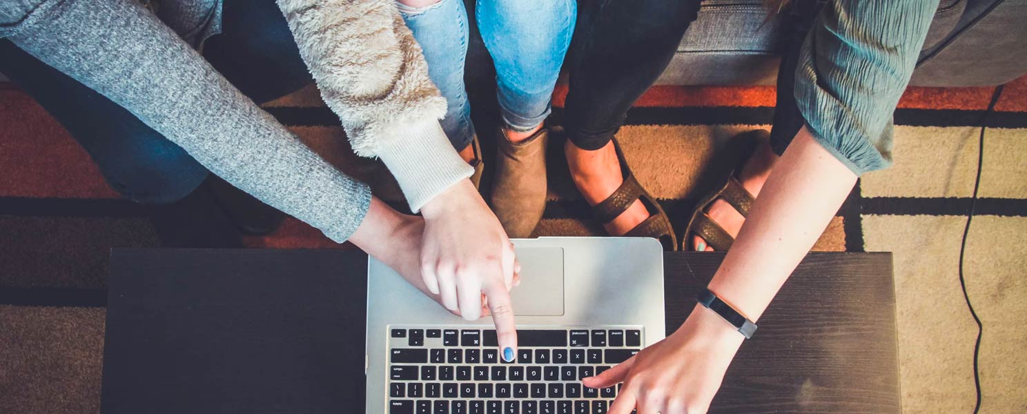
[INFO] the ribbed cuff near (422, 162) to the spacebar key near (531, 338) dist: 20.8 centimeters
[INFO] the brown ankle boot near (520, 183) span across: 8.0 centimeters
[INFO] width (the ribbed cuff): 7.6 centimeters
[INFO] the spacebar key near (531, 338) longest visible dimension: 8.3 centimeters
